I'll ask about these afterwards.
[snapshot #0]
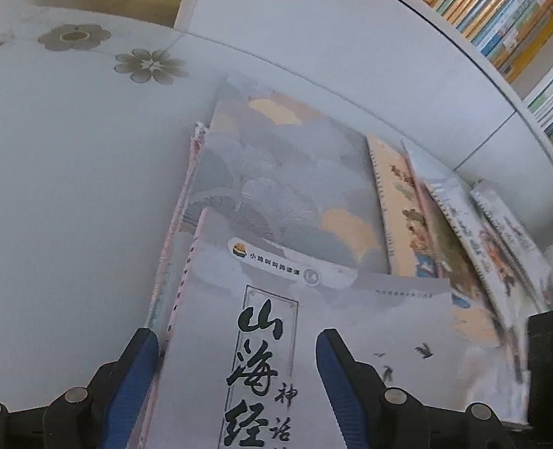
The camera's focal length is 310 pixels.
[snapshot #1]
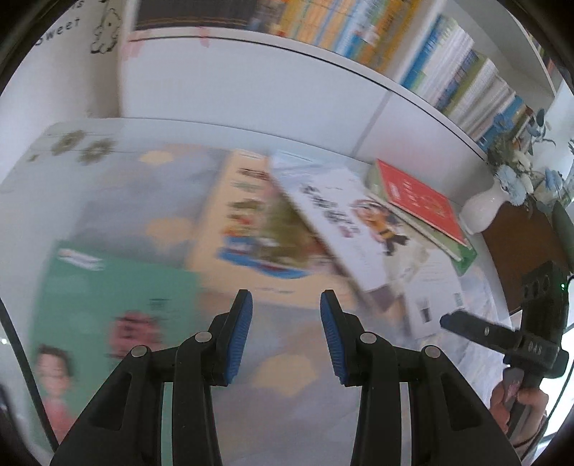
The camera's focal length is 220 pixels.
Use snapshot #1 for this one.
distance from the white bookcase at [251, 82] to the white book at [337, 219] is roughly 274mm
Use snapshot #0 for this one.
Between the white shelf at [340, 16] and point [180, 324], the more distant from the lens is the white shelf at [340, 16].
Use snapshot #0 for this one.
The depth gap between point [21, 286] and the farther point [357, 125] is 253mm.
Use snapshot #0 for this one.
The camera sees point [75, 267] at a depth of 128mm.
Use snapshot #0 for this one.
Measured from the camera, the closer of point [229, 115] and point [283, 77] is point [229, 115].
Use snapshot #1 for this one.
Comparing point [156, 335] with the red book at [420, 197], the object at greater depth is the red book at [420, 197].
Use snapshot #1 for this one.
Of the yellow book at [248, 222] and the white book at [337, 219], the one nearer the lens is the yellow book.
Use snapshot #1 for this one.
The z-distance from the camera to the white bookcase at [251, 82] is 305mm.
